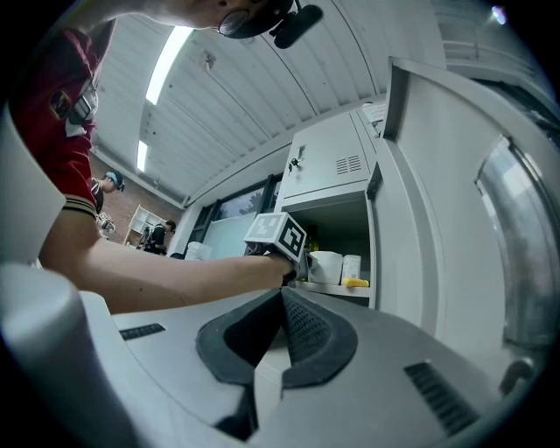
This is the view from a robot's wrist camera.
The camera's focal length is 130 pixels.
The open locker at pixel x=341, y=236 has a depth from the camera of 58.7cm.
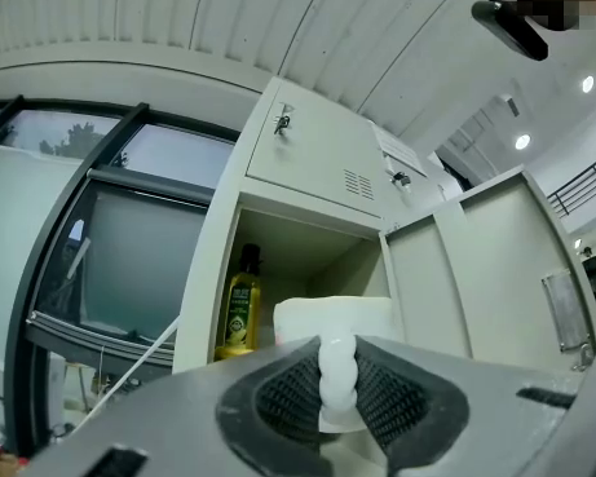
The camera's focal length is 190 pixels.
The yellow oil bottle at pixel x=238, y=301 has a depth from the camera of 32.1cm.
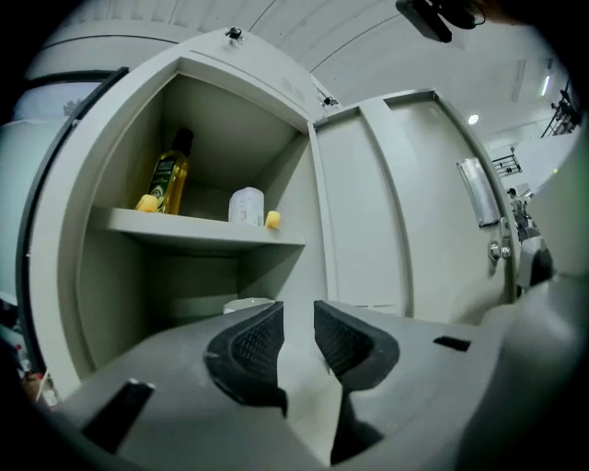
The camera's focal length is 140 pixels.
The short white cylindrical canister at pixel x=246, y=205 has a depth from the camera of 22.1cm.
